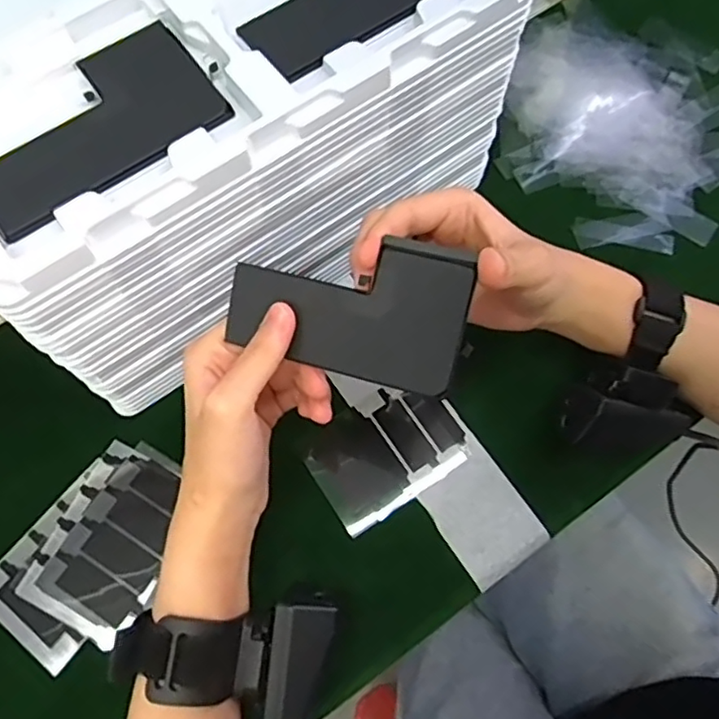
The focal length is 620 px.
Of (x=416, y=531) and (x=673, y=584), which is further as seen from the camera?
(x=673, y=584)

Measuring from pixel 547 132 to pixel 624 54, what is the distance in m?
0.09

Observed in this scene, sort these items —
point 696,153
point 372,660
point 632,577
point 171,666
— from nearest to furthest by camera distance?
point 171,666 < point 372,660 < point 696,153 < point 632,577

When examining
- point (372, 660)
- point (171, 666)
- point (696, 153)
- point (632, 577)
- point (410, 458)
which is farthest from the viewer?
point (632, 577)

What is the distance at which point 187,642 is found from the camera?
0.27 metres

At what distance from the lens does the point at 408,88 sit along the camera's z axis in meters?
0.29

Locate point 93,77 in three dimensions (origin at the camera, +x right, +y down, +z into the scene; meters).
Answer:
(-0.117, -0.124, 0.274)

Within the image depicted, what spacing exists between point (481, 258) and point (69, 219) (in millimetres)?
163

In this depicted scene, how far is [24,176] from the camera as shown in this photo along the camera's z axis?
25.6 cm

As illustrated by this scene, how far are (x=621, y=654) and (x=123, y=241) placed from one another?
45.8 cm

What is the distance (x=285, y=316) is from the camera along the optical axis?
0.27 m

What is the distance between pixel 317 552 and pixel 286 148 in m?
0.21

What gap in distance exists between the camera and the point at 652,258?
41.2cm

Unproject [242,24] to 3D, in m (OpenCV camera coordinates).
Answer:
(-0.053, -0.153, 0.286)

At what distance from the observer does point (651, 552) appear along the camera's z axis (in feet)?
1.65

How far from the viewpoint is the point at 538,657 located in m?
0.49

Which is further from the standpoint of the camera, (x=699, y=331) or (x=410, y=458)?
(x=410, y=458)

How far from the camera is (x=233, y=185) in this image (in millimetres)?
263

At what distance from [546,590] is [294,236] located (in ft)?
1.10

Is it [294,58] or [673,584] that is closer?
[294,58]

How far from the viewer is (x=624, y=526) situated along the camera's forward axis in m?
0.51

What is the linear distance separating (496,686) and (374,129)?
431 millimetres

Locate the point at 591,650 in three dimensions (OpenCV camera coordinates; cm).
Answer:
(17.7, 22.2, 47.3)
